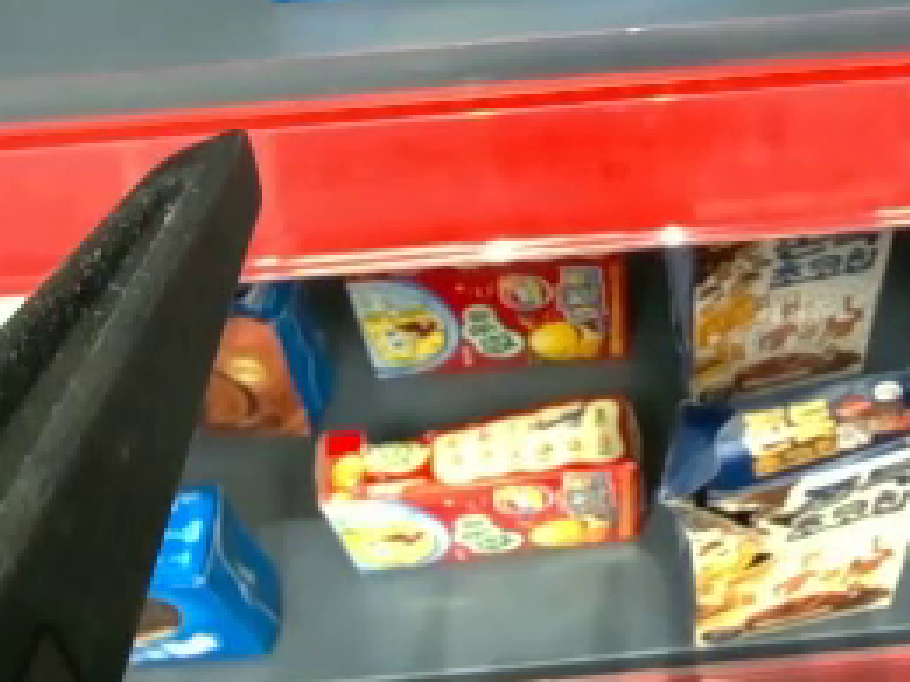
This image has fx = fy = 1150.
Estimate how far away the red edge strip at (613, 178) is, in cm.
26.7
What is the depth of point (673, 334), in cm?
66.7
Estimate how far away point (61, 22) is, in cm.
26.0
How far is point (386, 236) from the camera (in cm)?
25.8
